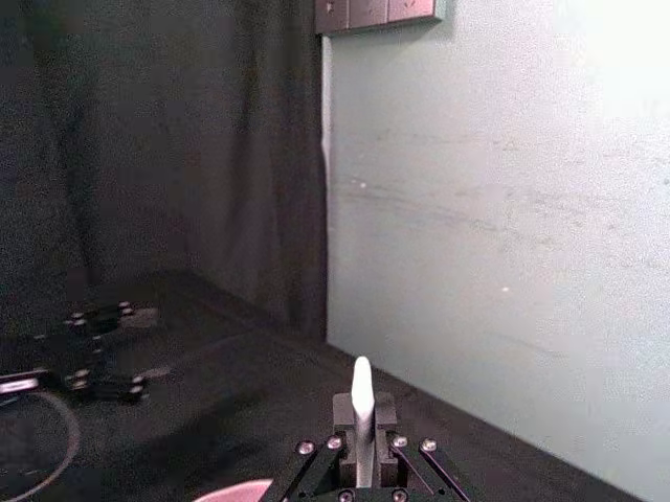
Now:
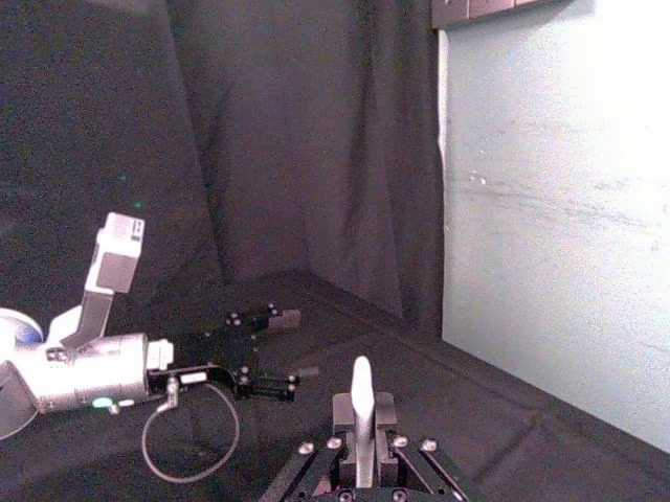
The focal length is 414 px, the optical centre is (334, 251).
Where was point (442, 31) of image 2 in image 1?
[326, 38]
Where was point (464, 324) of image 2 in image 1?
[346, 323]
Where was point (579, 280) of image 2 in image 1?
[444, 279]
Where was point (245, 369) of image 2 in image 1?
[82, 372]
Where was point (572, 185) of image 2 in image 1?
[437, 191]
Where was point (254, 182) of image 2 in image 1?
[126, 174]
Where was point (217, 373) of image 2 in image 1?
[48, 379]
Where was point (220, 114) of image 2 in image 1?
[84, 97]
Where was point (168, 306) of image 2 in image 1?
[15, 310]
